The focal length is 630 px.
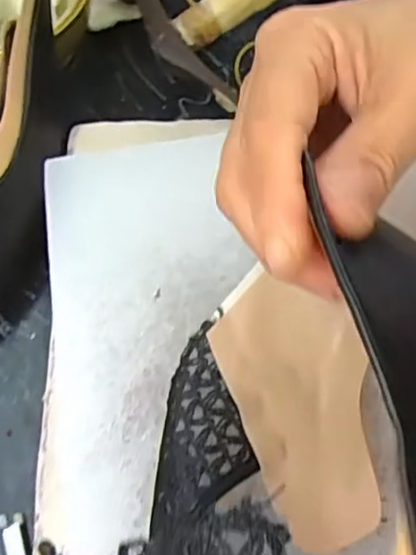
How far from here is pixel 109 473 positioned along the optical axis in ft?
0.933

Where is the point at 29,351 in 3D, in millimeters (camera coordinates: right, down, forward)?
(-99, 41, 351)

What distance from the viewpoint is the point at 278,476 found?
0.815 ft

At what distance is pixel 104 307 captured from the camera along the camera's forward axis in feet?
1.000

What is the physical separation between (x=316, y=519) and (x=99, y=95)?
0.278 m

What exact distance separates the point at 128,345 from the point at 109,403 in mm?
28

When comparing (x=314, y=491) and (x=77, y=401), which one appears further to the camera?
(x=77, y=401)

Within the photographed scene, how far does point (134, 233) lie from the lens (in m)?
0.314

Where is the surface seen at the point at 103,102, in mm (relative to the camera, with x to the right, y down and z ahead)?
(-66, -110, 394)

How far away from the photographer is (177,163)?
1.053 ft

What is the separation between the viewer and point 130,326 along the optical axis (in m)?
0.304

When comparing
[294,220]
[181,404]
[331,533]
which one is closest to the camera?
[294,220]

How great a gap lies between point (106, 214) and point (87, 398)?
9.1 cm

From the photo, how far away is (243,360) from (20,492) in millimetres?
149

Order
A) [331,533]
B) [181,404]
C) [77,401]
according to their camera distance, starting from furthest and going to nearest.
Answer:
[77,401] → [181,404] → [331,533]

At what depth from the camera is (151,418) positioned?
29.1 cm

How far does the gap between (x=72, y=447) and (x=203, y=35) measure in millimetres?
244

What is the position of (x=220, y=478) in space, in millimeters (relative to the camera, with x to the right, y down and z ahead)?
(5, 77, 242)

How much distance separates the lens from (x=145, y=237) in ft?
1.029

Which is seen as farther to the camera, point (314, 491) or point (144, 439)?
point (144, 439)

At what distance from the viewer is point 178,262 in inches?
12.21

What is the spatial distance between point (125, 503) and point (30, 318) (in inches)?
4.97
